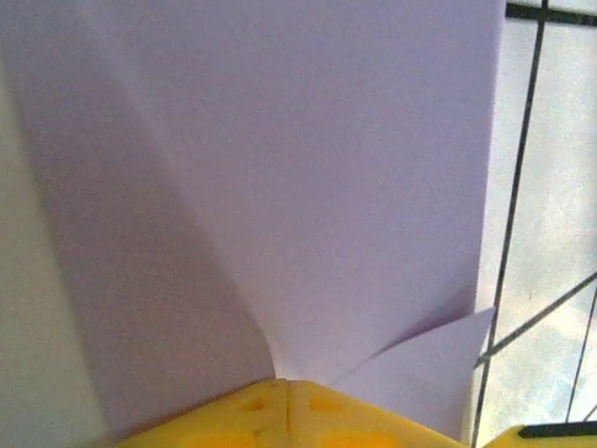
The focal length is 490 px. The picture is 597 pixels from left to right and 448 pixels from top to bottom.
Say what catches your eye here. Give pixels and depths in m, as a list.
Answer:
- paper (314,150): 0.084 m

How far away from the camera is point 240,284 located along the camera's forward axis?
0.263 feet

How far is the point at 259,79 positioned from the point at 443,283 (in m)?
0.079

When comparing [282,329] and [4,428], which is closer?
[4,428]

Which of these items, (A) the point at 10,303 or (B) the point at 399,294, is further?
(B) the point at 399,294

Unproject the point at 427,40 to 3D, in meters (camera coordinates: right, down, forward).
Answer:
(0.025, -0.036, 0.097)

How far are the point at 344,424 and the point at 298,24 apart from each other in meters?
0.061

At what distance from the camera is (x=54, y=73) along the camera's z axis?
53 millimetres

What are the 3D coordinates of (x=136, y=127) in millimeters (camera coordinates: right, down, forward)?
(-21, -12, 61)

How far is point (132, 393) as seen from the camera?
7.1 centimetres

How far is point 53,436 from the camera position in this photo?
0.210ft

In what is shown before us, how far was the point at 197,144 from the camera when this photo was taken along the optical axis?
6.8 centimetres

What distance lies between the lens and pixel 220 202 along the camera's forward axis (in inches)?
2.89

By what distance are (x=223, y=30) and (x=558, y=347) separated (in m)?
0.202

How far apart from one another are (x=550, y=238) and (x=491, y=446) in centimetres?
7.2

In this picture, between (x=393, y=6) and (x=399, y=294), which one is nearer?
(x=393, y=6)

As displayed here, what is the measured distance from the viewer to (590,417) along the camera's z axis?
0.942 feet

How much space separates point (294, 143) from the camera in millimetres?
80
